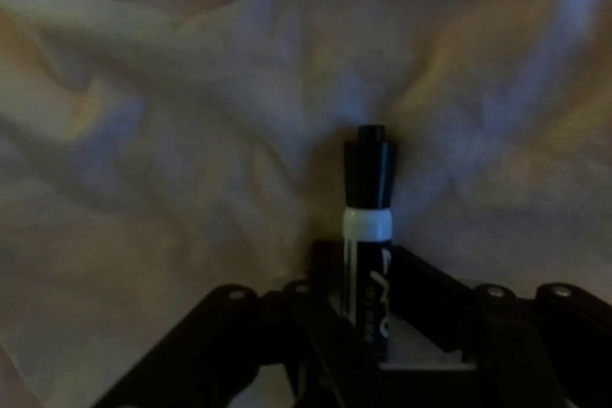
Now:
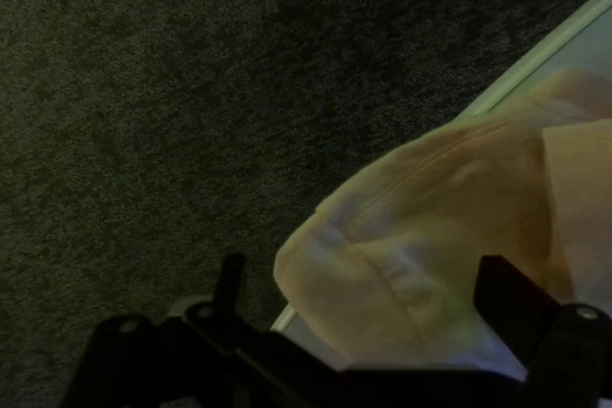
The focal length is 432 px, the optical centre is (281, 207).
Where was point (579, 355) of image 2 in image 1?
on the gripper
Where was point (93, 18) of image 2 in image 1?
out of view
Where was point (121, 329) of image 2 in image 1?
on the gripper
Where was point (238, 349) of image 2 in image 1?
on the gripper
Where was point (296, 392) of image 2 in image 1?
on the gripper
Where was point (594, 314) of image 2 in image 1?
on the gripper
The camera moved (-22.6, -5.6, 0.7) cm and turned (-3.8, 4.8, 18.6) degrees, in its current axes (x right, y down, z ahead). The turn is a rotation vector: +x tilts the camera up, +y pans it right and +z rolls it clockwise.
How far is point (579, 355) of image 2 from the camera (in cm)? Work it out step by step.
Same point in image 1: it moves with the camera, so can't triangulate
Estimated depth ≈ 9.0 cm
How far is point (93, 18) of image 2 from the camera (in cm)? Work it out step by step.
Same point in image 1: out of view, so can't triangulate
Estimated depth ≈ 86.4 cm
